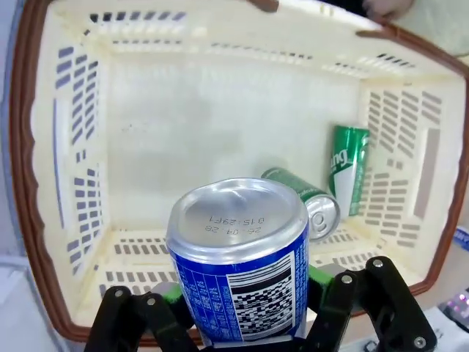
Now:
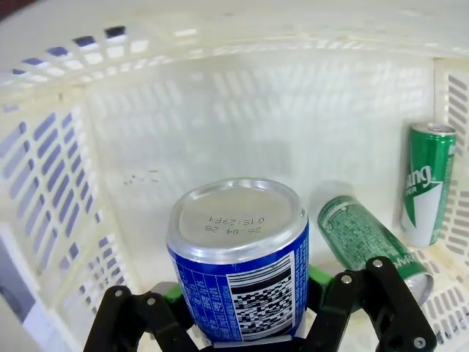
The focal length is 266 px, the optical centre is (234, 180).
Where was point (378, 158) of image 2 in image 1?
[308, 144]
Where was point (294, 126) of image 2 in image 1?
[249, 110]
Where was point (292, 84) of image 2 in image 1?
[251, 82]
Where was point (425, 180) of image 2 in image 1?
[342, 161]
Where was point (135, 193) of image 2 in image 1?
[128, 138]
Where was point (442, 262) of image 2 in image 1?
[362, 234]
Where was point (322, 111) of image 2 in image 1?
[269, 103]
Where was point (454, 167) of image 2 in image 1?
[369, 157]
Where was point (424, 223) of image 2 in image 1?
[343, 196]
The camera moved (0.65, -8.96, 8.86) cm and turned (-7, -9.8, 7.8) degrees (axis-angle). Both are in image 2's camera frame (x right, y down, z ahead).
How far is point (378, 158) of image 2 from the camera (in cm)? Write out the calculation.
In image 1: (308, 144)
Lens distortion: too large to triangulate
Depth by eye ≈ 24.8 cm
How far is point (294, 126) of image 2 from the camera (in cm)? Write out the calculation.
In image 1: (249, 110)
Lens distortion: small
Without the rotation = (249, 110) rotated by (7, 9.8, -7.8) degrees = (284, 67)
Shift in y = 67 - 126 = -59 px
Pixels from centre = 67 - 180 = -113 px
Depth = (focal length × move down - pixels from centre × move ahead) / shift = (266 × (-8.96) - (-113) × 8.86) / (-59) = (-2383.36 - (-1001.18)) / (-59) = -1382.18 / (-59) = 23.4 cm
